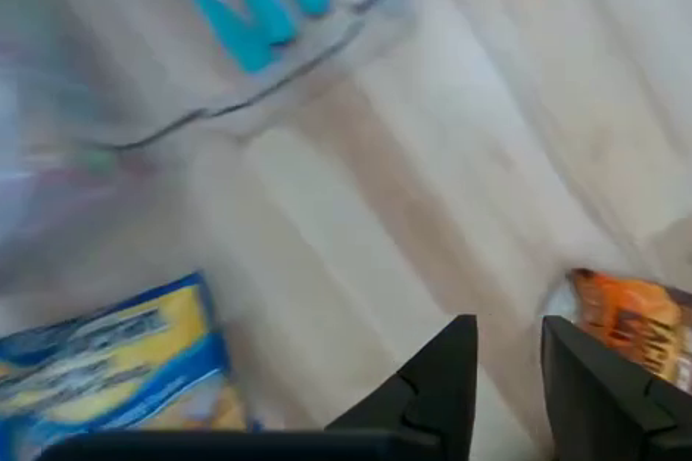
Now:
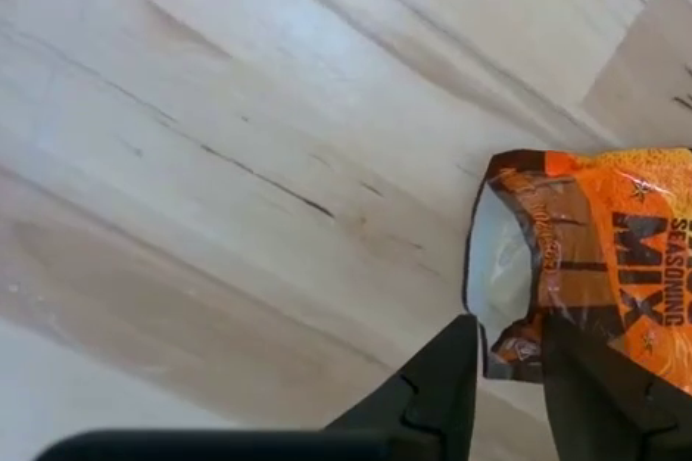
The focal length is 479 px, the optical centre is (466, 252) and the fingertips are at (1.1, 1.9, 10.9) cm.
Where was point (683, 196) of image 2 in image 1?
[653, 307]
